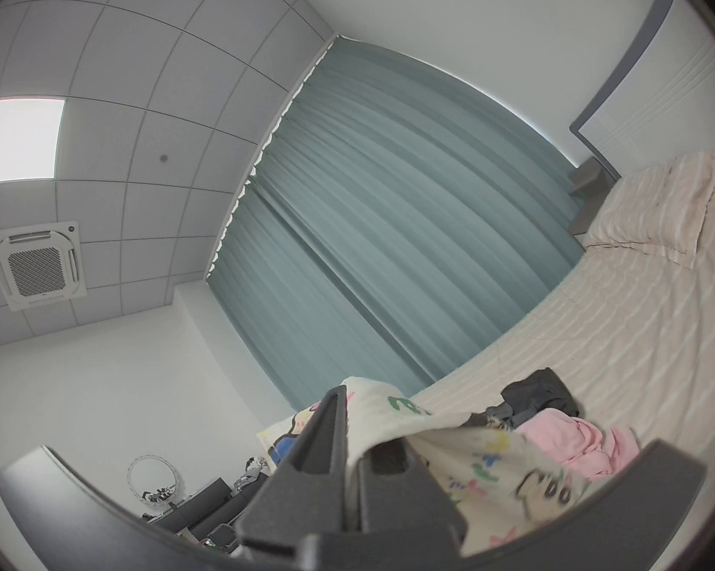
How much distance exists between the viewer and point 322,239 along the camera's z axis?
1749 mm

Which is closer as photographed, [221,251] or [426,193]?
[426,193]

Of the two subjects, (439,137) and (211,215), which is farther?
(211,215)

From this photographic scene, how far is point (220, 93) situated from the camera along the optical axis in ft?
3.82

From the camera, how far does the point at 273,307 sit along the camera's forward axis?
7.066 ft

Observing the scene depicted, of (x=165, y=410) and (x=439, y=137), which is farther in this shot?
(x=165, y=410)

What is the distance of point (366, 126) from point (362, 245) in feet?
3.01

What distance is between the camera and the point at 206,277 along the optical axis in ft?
8.80

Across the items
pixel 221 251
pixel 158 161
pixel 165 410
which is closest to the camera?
pixel 158 161

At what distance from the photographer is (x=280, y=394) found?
233.4 centimetres

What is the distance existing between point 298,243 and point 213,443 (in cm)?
228.8

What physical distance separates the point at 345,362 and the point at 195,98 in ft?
8.16

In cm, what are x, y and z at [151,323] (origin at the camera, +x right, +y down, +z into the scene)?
(-259.7, 51.8, 211.8)

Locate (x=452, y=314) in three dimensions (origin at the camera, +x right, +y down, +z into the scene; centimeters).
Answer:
(64.1, 20.0, 143.2)

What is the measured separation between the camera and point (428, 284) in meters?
1.47

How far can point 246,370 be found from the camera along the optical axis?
7.445 ft

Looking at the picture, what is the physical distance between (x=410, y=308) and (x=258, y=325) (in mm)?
1691

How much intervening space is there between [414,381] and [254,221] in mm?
2105

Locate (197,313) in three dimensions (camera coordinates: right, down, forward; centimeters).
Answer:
(-195.7, 36.0, 231.1)

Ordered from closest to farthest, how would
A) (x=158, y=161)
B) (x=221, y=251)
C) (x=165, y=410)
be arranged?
(x=158, y=161) < (x=165, y=410) < (x=221, y=251)

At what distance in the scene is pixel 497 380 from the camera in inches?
30.55

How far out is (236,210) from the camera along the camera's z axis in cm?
218.7

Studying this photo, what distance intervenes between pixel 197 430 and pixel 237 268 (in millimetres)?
1865
